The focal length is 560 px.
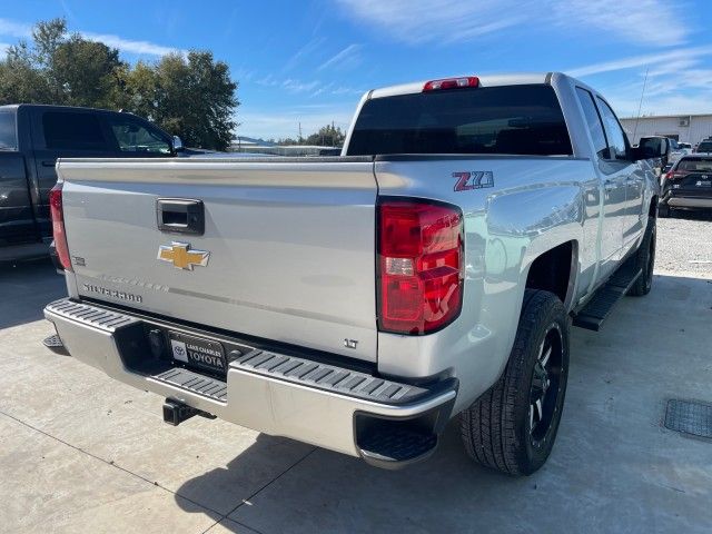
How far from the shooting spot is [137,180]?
2.59 metres

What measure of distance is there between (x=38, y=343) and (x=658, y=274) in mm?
7248

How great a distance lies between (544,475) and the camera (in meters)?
2.87

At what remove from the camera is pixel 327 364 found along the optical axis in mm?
2139

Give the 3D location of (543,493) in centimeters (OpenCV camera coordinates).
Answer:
(91, 109, 271)

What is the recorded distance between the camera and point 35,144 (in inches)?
272

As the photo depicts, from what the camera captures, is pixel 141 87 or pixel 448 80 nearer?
pixel 448 80

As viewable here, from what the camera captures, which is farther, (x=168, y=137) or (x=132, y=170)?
(x=168, y=137)

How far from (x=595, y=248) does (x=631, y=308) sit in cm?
250

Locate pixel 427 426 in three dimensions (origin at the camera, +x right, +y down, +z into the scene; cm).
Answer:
(26, 58, 202)

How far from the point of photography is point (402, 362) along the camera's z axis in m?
1.99

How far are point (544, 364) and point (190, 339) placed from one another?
70.9 inches

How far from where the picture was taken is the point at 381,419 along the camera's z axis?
1982 mm

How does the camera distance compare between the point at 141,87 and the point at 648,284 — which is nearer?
the point at 648,284

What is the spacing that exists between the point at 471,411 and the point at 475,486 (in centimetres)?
46

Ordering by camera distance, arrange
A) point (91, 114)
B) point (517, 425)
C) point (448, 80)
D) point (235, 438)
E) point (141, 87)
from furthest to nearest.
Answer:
1. point (141, 87)
2. point (91, 114)
3. point (448, 80)
4. point (235, 438)
5. point (517, 425)

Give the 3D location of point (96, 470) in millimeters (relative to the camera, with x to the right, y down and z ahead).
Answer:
(-1369, 1070, 2953)

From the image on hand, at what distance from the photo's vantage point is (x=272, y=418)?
212 centimetres

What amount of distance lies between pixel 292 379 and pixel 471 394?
2.34 ft

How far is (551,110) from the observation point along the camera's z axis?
363 centimetres

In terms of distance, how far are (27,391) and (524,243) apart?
347 cm

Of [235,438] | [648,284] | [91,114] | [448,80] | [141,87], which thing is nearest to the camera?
[235,438]

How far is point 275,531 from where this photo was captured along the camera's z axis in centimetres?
247
